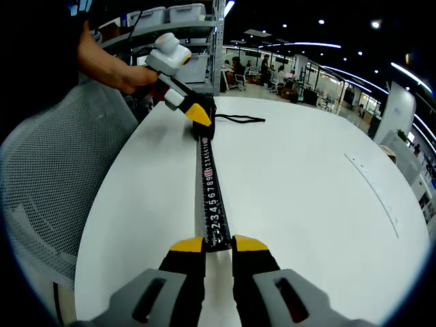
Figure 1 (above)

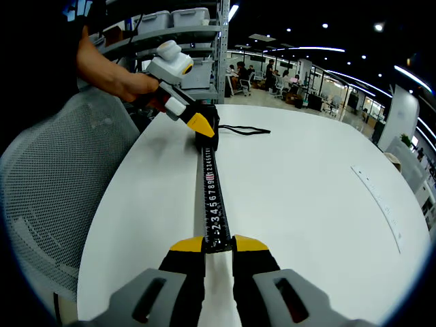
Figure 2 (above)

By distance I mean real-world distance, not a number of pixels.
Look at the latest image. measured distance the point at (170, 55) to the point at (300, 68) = 6591 millimetres
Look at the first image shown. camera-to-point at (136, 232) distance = 138 millimetres
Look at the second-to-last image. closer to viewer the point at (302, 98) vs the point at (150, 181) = the point at (150, 181)
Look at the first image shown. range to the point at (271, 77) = 4102 millimetres
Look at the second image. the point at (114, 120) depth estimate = 278 millimetres
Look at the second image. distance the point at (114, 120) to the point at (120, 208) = 240 millimetres
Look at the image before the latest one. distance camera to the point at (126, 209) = 159 millimetres
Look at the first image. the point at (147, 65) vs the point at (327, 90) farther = the point at (327, 90)
